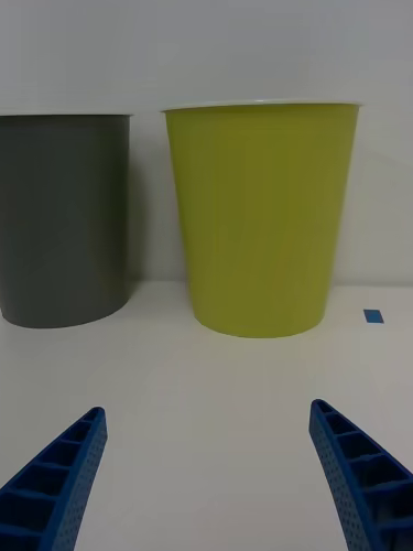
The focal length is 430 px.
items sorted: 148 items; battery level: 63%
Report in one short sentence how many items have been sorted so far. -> So far, 148 items have been sorted.
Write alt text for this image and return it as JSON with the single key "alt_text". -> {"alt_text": "A dark gray bin and a yellow-green bin standing side by side on a white surface, with two blue gripper fingers in the foreground."}
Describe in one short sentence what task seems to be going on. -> The gripper may be getting ready to sort something into the bins or pick up the small blue piece, but the exact task isn't clear.
How far does the camera sit from the spot at pixel (239, 120) in inches? Just the number. -> 14.9
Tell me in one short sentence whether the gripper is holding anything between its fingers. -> No, there is nothing between the gripper's fingers.
Estimate the true distance between the gray bin @ (51, 225) and the spot at pixel (263, 511). [inches] Just the number. -> 13.3
Which one is more distant from the lens: the spot at pixel (232, 126) or the spot at pixel (258, 299)? -> spot at pixel (258, 299)
The spot at pixel (62, 247) is how far from the camera in inches? Just the number. -> 18.2
